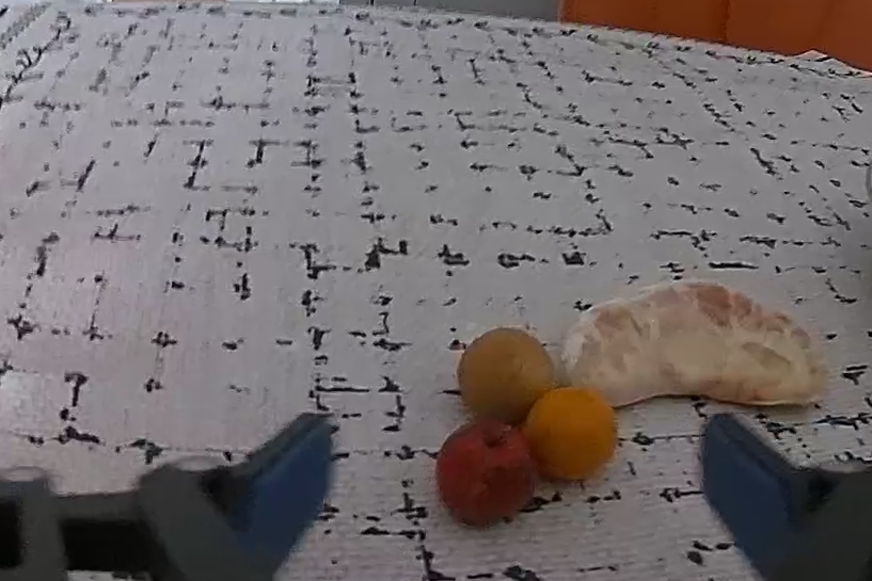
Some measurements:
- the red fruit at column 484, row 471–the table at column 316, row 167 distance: 6.5 in
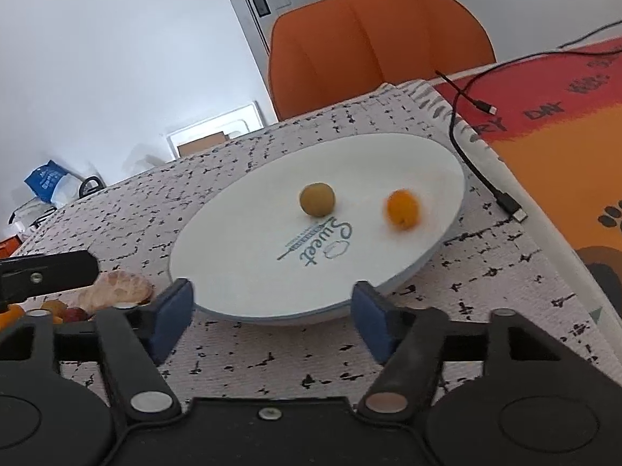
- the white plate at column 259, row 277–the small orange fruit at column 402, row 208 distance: 4.2 in
